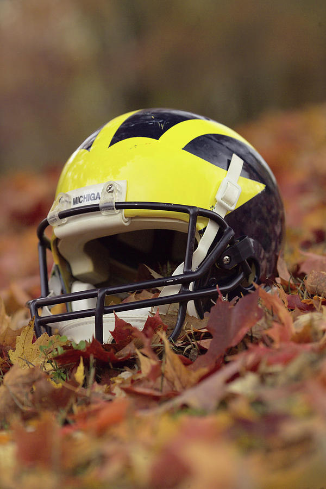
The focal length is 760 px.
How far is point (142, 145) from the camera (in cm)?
84.8
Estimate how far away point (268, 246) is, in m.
0.881
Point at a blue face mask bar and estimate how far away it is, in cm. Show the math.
Location: (181, 279)
Endpoints: (30, 301), (251, 248)
Span in the image = √((251 − 30)² + (301 − 248)²) = 227 px
Actual span ≈ 24.0 cm
Distance = focal length × actual span ÷ span in the image = 760 × 24.0 ÷ 227 = 80.4 cm
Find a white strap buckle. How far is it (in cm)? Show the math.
Location: (228, 194)
Endpoints: (227, 210), (229, 177)
Span in the image = √((229 − 227)² + (210 − 177)²) = 33 px
Actual span ≈ 3.6 cm
Distance = focal length × actual span ÷ span in the image = 760 × 3.6 ÷ 33 = 82.9 cm
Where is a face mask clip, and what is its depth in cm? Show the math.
Location: (58, 208)
Endpoints: (51, 225), (66, 193)
Span in the image = √((66 − 51)² + (225 − 193)²) = 35 px
Actual span ≈ 4.0 cm
Distance = focal length × actual span ÷ span in the image = 760 × 4.0 ÷ 35 = 86.9 cm
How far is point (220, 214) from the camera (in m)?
0.832
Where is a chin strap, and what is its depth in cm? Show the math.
Location: (212, 227)
Endpoints: (165, 312), (242, 161)
Span in the image = √((242 − 165)² + (312 − 161)²) = 169 px
Actual span ≈ 18.6 cm
Distance = focal length × actual span ÷ span in the image = 760 × 18.6 ÷ 169 = 83.6 cm
